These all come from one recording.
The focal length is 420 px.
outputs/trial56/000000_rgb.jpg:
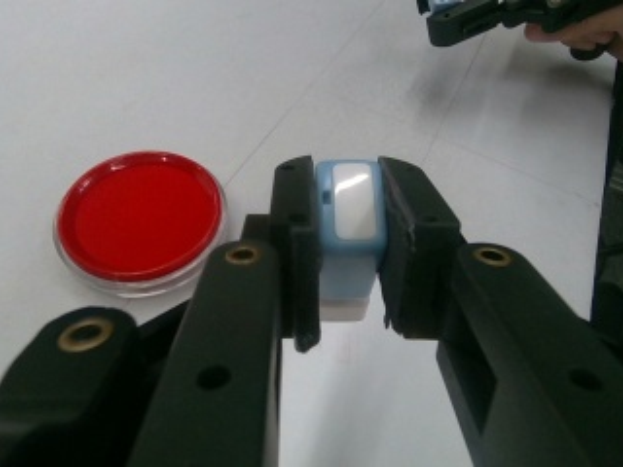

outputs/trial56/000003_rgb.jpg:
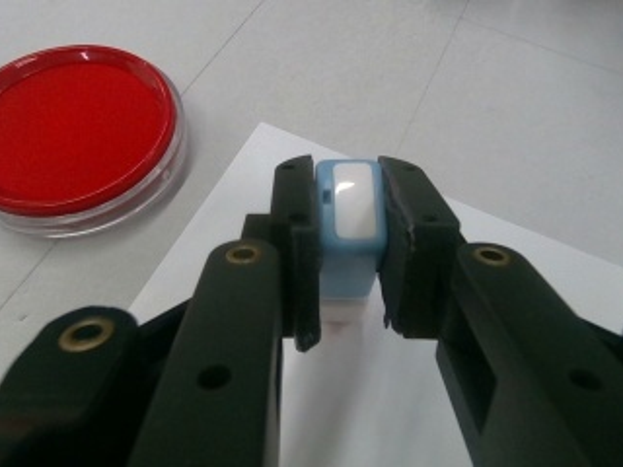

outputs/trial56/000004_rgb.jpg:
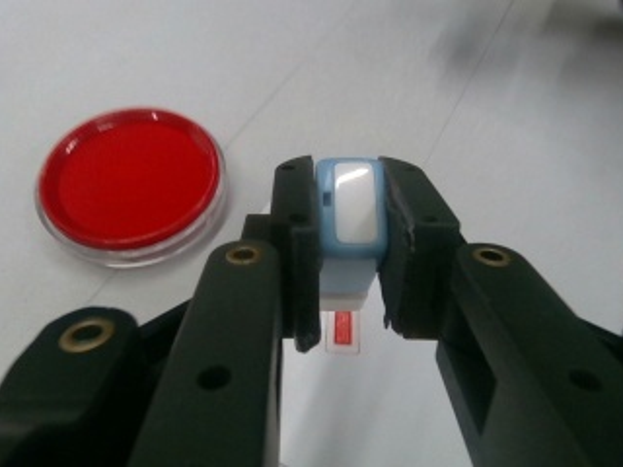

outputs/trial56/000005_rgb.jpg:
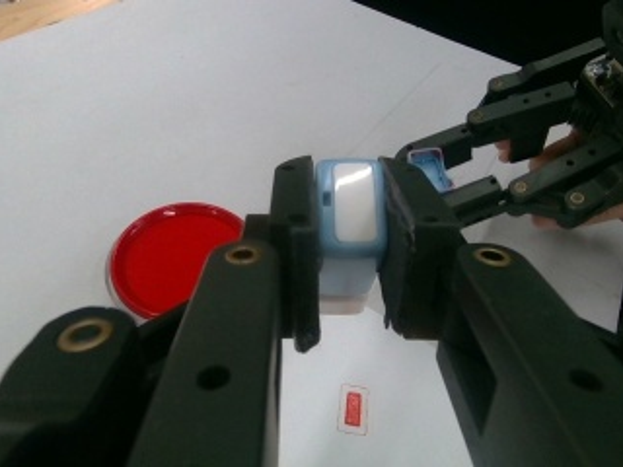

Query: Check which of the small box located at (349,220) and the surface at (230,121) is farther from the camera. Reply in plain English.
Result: Measured from the camera, the farther of the small box located at (349,220) and the surface at (230,121) is the surface at (230,121).
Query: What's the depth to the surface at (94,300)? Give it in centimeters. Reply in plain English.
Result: The camera's distance to the surface at (94,300) comes out to 21.5 cm.
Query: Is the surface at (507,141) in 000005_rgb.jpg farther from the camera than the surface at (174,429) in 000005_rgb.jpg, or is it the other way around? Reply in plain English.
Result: Comparing the surface at (507,141) in 000005_rgb.jpg with the surface at (174,429) in 000005_rgb.jpg, the object at greater depth is the surface at (507,141) in 000005_rgb.jpg.
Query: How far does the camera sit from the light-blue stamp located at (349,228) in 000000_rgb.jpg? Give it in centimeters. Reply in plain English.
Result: The z-distance from the camera to the light-blue stamp located at (349,228) in 000000_rgb.jpg is 9.8 cm.
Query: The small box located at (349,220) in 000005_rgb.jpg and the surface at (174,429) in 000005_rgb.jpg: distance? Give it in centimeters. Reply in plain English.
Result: The 3D distance between the small box located at (349,220) in 000005_rgb.jpg and the surface at (174,429) in 000005_rgb.jpg comes to 6.4 cm.
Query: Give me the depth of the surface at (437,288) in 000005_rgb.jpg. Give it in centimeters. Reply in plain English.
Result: The surface at (437,288) in 000005_rgb.jpg appears at a camera distance of 8.7 cm.
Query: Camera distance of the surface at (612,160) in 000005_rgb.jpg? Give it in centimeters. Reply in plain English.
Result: The surface at (612,160) in 000005_rgb.jpg appears at a camera distance of 18.1 cm.
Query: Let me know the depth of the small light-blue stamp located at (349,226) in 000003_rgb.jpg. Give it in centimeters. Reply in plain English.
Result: The depth of the small light-blue stamp located at (349,226) in 000003_rgb.jpg is 9.8 cm.
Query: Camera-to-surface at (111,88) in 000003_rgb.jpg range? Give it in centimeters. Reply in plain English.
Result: The surface at (111,88) in 000003_rgb.jpg appears at a camera distance of 16.0 cm.
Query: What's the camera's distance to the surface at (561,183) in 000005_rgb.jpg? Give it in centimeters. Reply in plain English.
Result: The surface at (561,183) in 000005_rgb.jpg has a depth from the camera of 18.3 cm.
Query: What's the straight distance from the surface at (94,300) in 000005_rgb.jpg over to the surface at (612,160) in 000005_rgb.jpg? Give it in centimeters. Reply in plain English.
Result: A string stretched from the surface at (94,300) in 000005_rgb.jpg to the surface at (612,160) in 000005_rgb.jpg would measure 25.2 cm.
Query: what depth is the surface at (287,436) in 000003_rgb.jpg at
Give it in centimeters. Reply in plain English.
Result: The camera's distance to the surface at (287,436) in 000003_rgb.jpg comes out to 11.9 cm.
